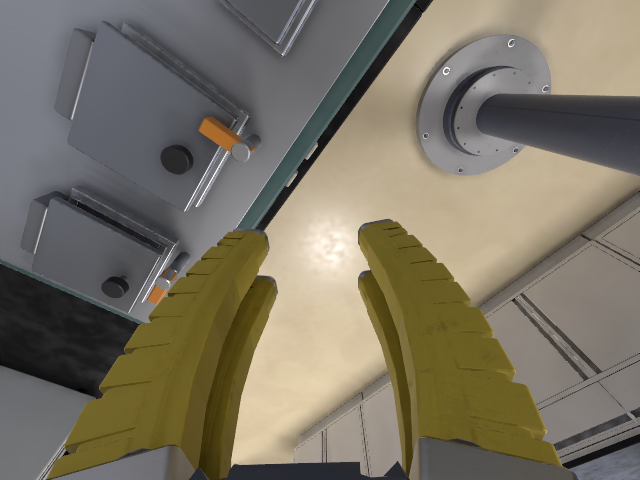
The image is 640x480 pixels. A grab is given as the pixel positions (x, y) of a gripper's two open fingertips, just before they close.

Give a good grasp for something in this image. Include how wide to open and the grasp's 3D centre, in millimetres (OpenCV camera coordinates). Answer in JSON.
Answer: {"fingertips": [[167, 132], [198, 178]], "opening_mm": 48, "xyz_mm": [-133, -81, 261]}

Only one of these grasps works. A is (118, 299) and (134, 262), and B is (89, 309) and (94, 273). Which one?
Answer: A

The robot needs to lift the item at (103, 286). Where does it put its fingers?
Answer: [[104, 268], [139, 291]]

